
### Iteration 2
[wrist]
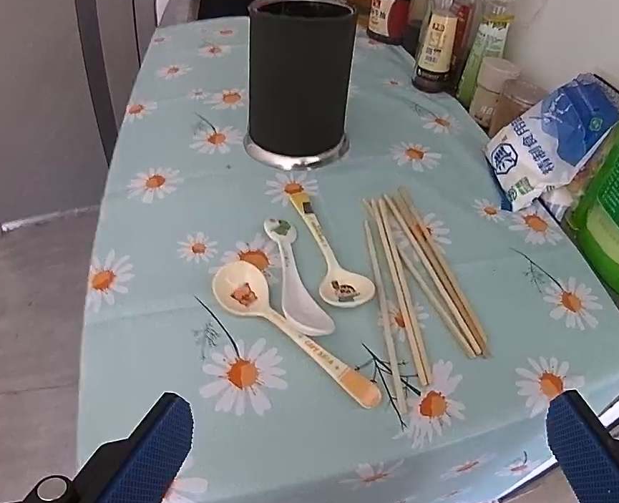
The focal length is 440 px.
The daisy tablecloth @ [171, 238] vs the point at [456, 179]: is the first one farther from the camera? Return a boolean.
False

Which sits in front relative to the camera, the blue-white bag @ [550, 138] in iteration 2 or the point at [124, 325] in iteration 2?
The point at [124, 325] in iteration 2.


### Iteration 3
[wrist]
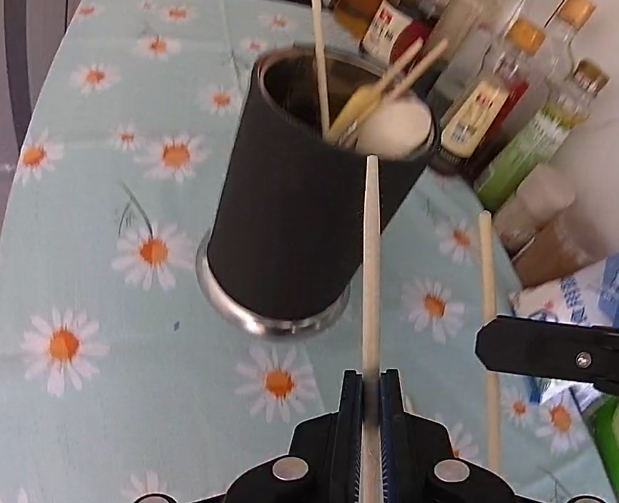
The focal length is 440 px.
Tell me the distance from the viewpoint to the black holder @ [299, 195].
213mm.


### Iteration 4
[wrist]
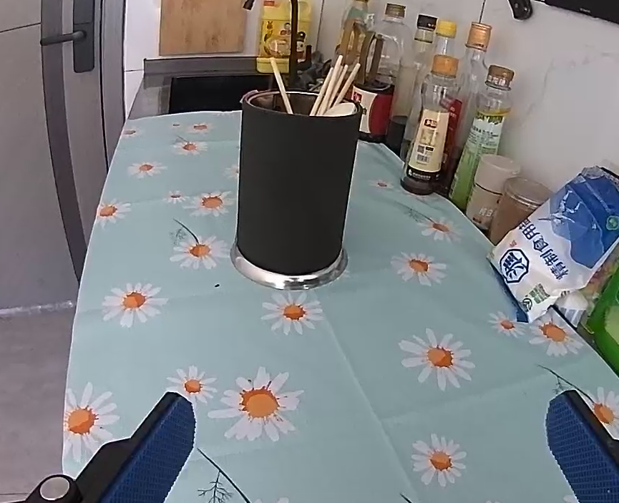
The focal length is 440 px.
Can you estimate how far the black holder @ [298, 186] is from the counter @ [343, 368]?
154mm.

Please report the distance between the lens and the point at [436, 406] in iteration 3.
308mm.

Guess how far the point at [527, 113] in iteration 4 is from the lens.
516mm.

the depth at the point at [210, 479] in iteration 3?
235mm.

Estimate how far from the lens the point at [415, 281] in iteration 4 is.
440mm.

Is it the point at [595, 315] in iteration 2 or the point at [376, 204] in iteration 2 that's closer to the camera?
The point at [595, 315] in iteration 2.

